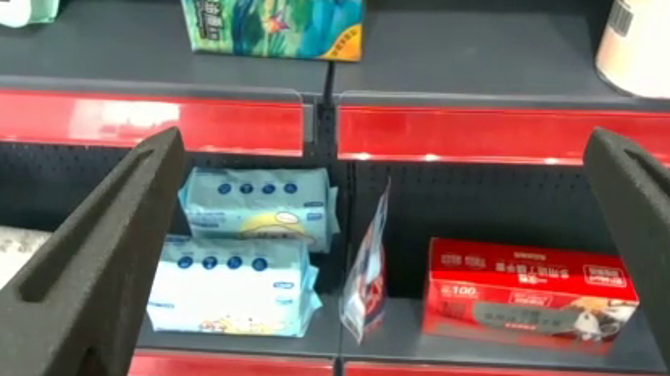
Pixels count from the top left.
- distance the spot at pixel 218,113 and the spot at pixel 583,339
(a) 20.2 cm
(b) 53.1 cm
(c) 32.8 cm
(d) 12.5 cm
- (b)
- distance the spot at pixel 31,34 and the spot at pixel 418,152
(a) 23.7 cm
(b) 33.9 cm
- (b)
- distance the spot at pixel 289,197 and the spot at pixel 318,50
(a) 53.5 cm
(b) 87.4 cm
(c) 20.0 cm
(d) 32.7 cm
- (d)
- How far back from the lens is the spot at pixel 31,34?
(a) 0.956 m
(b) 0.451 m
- (b)
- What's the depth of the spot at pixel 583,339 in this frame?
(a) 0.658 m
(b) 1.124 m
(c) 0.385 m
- (a)
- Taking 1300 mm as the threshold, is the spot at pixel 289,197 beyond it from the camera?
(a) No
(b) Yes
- (a)
